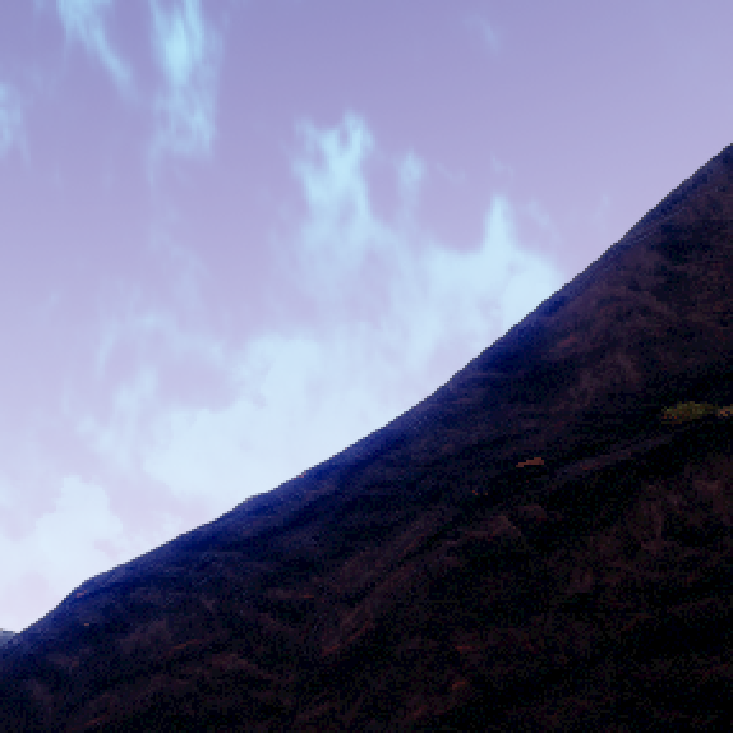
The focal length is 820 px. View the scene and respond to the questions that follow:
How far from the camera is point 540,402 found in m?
11.2

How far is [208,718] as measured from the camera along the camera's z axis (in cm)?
778

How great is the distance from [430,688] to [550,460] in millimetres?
3406

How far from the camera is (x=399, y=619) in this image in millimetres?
7772

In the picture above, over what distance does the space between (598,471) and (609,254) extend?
655 cm

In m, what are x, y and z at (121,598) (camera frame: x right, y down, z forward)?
(-3.24, 3.15, 10.66)

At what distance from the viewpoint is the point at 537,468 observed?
920 cm

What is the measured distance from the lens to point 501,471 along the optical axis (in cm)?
970

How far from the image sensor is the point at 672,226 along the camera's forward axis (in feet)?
41.8

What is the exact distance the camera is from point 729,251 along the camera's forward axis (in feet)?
39.0

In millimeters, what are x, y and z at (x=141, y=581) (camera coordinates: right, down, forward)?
(-3051, 2996, 10969)

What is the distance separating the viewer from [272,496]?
1255cm

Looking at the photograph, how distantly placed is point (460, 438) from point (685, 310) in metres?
3.69

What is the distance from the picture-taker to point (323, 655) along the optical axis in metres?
7.99

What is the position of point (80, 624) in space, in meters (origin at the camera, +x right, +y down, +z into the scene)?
(-3.69, 3.40, 10.36)

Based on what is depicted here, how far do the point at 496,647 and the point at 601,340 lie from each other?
19.9 ft

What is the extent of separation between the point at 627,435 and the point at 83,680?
6.93 m
